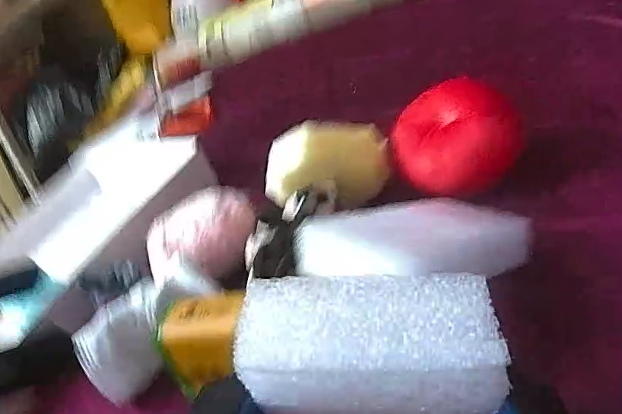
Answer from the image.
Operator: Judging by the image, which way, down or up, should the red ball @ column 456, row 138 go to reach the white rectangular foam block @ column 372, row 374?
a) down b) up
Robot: a
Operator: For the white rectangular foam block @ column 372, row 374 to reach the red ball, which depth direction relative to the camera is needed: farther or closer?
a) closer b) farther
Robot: b
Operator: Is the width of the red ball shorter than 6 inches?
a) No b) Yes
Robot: b
